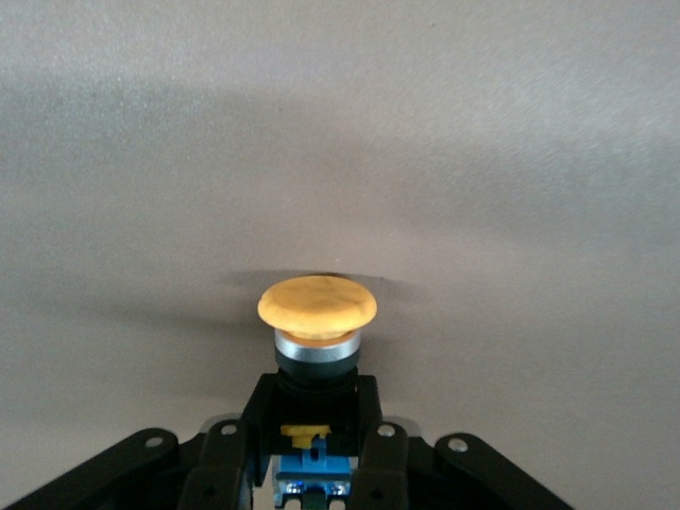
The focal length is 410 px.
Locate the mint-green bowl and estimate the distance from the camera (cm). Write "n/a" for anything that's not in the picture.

n/a

